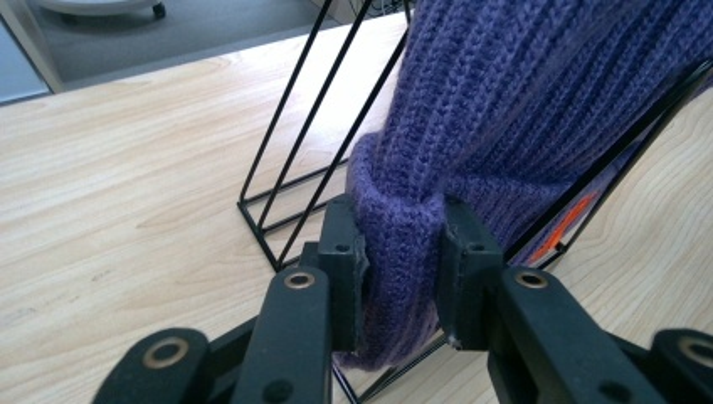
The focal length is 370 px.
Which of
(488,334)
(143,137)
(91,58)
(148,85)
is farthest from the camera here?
(91,58)

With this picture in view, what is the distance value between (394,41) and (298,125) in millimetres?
199

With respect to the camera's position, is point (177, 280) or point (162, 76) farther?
point (162, 76)

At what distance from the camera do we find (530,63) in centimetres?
7.3

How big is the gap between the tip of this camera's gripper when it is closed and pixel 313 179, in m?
0.190

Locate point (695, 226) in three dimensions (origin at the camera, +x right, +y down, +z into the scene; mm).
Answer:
(282, 20, 302)

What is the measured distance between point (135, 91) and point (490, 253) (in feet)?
1.234

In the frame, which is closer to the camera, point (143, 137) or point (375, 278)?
point (375, 278)

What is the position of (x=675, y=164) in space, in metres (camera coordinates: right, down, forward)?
(0.310, -0.037, 0.353)

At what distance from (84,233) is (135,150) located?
8.1 cm

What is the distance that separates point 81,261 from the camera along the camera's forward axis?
233 mm

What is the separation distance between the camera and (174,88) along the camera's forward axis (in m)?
0.351

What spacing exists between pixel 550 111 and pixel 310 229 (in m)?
0.191

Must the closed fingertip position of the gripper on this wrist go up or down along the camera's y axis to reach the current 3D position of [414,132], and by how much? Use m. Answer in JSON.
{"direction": "up", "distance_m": 0.023}

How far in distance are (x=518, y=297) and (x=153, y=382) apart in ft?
0.191

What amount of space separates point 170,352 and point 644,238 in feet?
1.140

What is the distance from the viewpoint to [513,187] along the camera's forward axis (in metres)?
0.099

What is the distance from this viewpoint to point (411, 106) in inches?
3.09

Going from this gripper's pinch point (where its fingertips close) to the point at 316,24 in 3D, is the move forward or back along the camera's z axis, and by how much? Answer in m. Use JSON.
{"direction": "forward", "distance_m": 0.090}

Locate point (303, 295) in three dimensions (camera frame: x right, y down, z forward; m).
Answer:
(-0.010, 0.017, 0.065)

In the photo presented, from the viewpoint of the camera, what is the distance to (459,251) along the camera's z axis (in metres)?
0.075

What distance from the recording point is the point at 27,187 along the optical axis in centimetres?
26.3

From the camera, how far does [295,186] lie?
0.289 m

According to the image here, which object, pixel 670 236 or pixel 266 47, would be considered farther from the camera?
pixel 266 47

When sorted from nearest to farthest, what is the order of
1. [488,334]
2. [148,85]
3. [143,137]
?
[488,334]
[143,137]
[148,85]

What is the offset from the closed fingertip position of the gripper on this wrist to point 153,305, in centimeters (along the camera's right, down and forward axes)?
(-13.3, 5.5, 10.7)

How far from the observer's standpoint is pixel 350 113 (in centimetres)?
35.3
